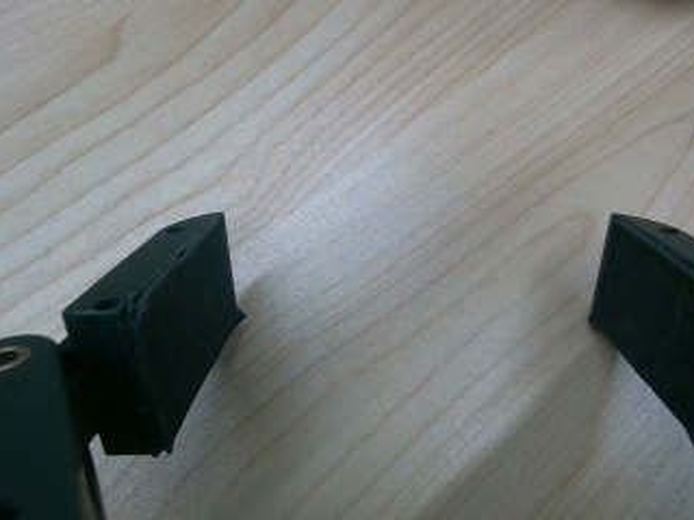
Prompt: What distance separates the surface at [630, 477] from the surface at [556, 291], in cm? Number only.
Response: 4.0

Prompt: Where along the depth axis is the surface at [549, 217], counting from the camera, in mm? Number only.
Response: 111

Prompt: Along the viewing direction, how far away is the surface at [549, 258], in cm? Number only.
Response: 10.7

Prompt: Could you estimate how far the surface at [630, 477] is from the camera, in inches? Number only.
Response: 3.5

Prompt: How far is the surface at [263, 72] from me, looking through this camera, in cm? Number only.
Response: 13.4

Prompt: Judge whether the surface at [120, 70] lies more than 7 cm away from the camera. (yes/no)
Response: Yes

